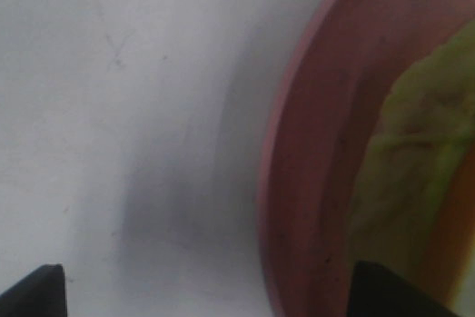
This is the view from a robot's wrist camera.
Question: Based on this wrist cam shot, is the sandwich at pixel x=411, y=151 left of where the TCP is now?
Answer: Nope

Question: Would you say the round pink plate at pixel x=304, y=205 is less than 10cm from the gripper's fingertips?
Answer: Yep

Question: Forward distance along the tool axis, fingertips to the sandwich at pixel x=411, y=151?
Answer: Something like 35mm.

